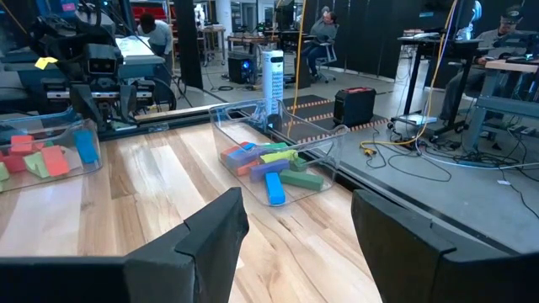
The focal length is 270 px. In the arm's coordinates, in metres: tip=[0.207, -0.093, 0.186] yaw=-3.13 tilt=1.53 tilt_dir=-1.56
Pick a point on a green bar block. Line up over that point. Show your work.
Green bar block: at (304, 180)
Where the gripper would land: below the picture
Gap right in the picture: about 0.042 m
Gap up in the picture: about 0.331 m
Picture right, in the arm's axes = (cos(yaw), sin(yaw)) = (cos(-3.13), sin(-3.13)) = (-1.000, -0.012)
Picture up, in the arm's axes = (-sin(yaw), cos(yaw)) = (0.012, -1.000)
Move = gap right * picture right + gap up * picture up = 0.042 * (-1.000, -0.012) + 0.331 * (0.012, -1.000) = (-0.038, -0.332) m
Target = tip + move = (0.207, -0.093) + (-0.038, -0.332) = (0.169, -0.425) m
Distance to move = sqrt((-0.038)^2 + (-0.332)^2) = 0.334 m
Lined up before the move (within 0.02 m)? 0.334 >= 0.02, so no
